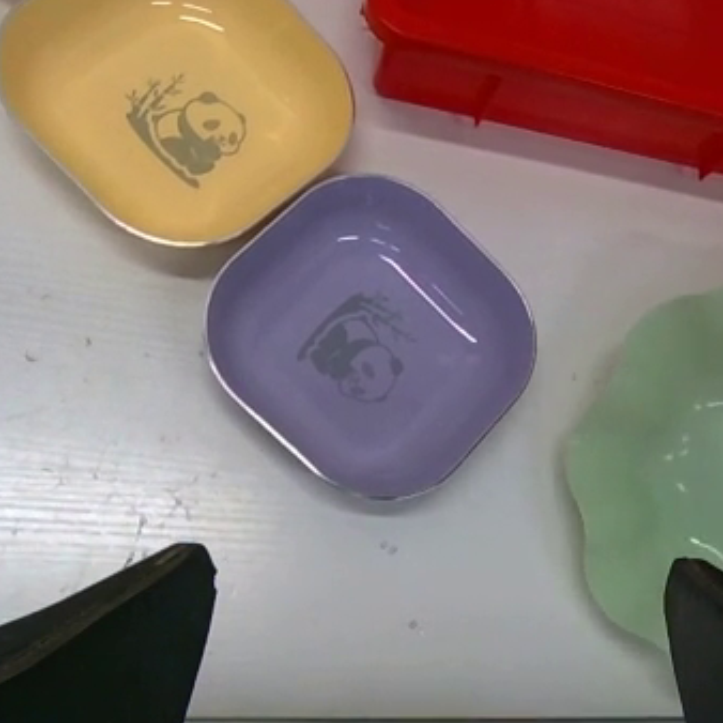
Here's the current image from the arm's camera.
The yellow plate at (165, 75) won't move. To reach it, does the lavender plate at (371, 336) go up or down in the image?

Up

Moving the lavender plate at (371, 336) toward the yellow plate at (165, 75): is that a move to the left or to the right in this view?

Left

